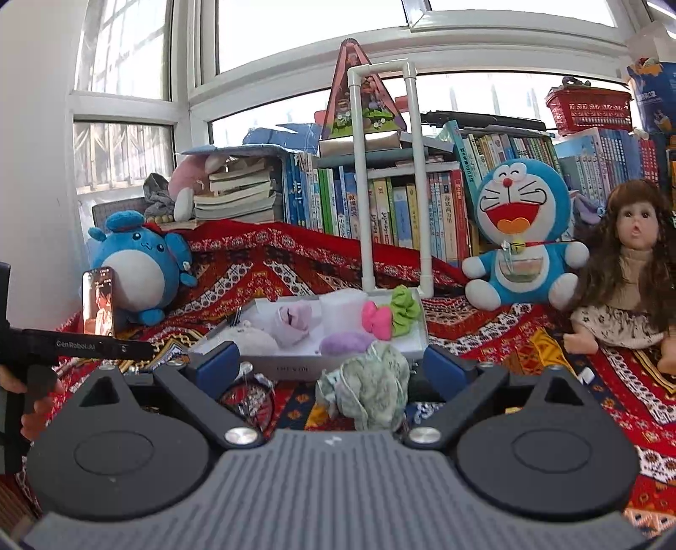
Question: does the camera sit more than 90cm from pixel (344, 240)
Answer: No

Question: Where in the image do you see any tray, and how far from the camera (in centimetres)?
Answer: (296, 368), 33.9cm

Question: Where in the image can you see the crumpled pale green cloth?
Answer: (372, 389)

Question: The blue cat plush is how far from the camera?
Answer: Roughly 41.2cm

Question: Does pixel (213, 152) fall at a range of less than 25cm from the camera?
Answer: No

